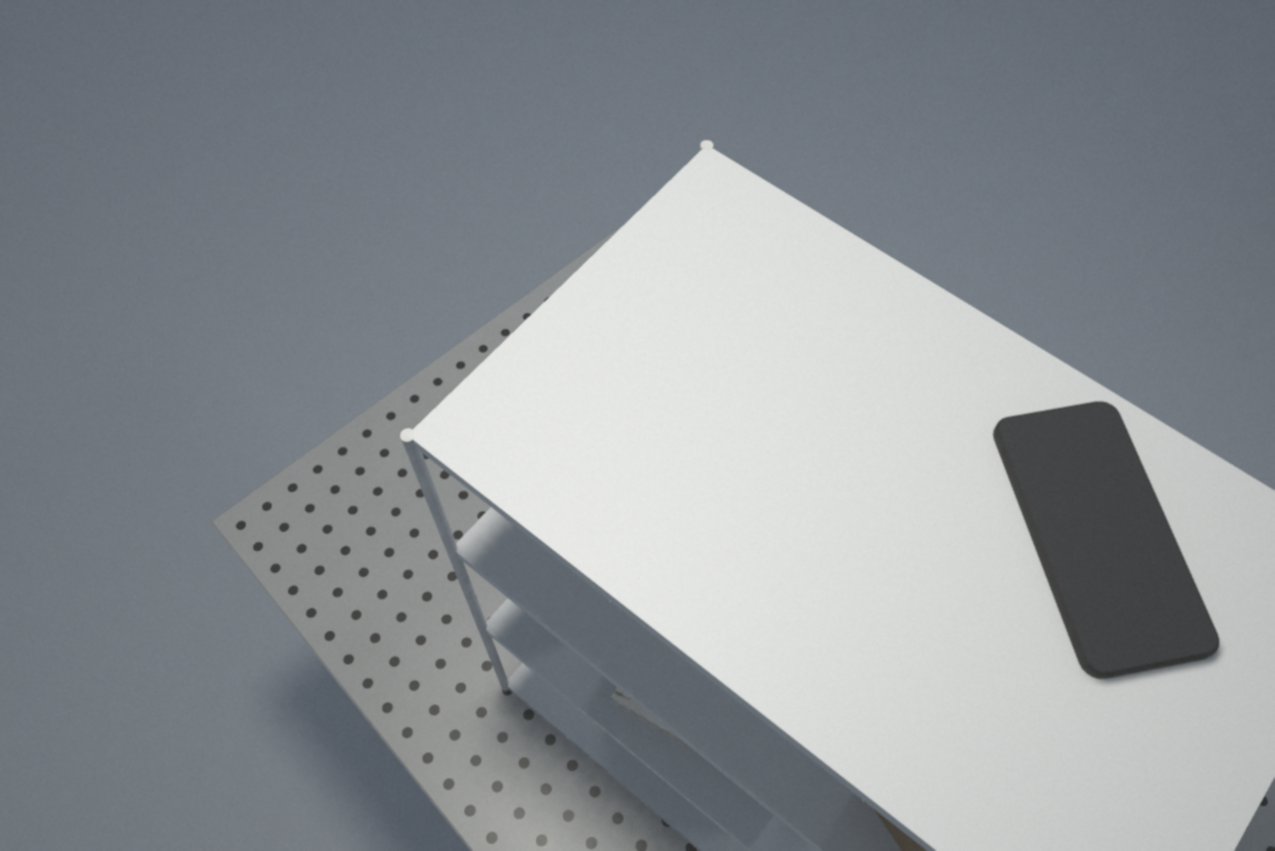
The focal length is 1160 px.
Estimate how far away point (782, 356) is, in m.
0.676
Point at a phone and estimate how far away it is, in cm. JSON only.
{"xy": [1104, 541], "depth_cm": 61.1}
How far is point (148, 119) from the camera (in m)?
2.633
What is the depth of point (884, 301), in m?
0.694
